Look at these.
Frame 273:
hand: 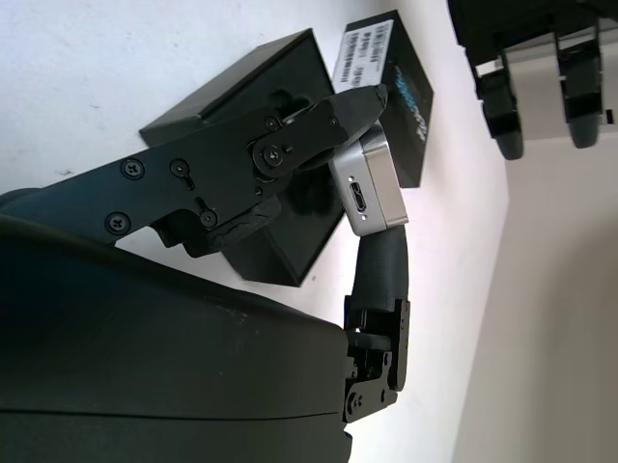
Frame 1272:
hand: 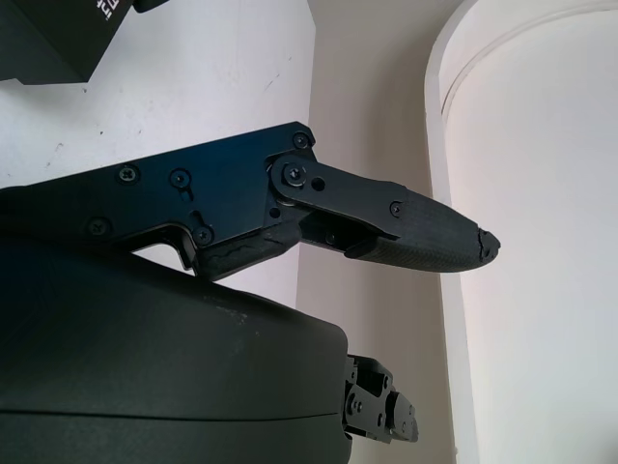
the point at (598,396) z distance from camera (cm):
51.3
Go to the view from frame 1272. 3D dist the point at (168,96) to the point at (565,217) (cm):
58.9
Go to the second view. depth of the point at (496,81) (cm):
70.1
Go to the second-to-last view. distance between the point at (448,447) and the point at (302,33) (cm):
65.6
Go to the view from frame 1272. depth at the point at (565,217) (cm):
59.1
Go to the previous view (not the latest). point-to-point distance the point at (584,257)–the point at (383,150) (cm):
107.0
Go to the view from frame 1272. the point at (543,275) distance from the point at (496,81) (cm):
36.9
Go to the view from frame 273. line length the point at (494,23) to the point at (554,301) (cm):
89.7
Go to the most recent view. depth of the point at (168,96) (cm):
36.6
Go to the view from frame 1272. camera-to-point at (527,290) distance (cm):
58.3
